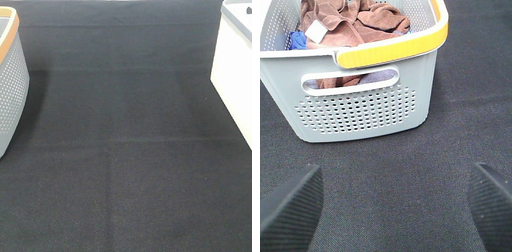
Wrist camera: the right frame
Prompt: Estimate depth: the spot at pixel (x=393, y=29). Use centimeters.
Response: Estimated at 54.5 centimeters.

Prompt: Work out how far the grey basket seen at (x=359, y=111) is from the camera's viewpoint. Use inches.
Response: I'd estimate 14.9 inches.

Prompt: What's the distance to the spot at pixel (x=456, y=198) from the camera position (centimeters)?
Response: Looks like 37.1 centimeters.

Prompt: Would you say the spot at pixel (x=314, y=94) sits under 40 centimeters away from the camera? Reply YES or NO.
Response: YES

